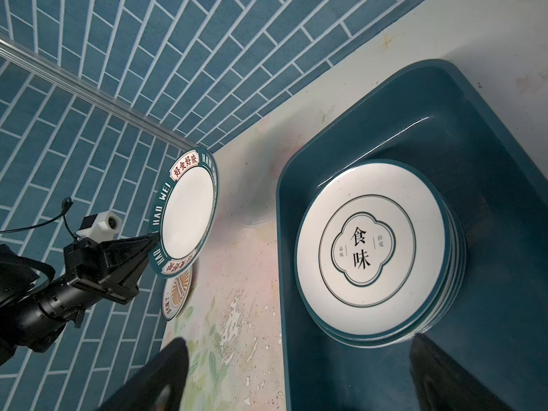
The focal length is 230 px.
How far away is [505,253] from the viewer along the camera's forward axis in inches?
7.35

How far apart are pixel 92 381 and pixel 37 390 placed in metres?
0.096

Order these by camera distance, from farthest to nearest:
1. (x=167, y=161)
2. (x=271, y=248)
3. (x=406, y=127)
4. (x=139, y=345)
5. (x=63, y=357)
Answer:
(x=167, y=161)
(x=139, y=345)
(x=63, y=357)
(x=271, y=248)
(x=406, y=127)

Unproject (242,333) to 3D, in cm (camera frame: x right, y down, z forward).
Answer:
(-5.5, 22.1, 42.4)

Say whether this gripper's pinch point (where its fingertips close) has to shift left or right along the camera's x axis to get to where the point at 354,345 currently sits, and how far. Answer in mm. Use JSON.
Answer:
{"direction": "right", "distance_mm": 69}

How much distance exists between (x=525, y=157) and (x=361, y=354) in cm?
23.1

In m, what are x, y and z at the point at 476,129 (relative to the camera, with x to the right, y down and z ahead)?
(0.189, -0.066, 0.200)

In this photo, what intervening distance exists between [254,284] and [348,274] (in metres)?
0.241

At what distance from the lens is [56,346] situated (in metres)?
0.586

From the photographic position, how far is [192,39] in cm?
53.1

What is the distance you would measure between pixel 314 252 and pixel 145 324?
0.654 metres

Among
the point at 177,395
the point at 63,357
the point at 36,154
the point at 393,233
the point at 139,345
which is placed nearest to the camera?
the point at 177,395

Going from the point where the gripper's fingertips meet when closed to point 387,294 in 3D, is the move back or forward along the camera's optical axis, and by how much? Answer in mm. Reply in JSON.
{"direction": "forward", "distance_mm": 116}

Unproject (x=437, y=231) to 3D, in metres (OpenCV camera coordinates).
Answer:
(0.143, 0.021, 0.187)

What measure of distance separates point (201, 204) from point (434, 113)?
32.2 centimetres

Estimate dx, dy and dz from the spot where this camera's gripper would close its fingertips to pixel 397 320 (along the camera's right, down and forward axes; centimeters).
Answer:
(10.1, 4.1, 9.8)

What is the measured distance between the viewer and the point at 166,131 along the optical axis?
0.831 m

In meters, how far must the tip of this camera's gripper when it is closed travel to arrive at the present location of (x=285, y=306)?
0.191

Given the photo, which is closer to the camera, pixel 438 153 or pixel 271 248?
pixel 438 153

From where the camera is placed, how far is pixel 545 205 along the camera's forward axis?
0.435ft

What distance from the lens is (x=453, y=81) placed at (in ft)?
0.676

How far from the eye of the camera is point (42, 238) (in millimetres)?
611

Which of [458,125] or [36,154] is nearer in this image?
[458,125]

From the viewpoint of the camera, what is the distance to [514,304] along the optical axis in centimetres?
17.1

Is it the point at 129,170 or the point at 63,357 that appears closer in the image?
the point at 63,357

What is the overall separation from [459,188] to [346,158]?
15.0cm

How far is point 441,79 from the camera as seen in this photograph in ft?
0.746
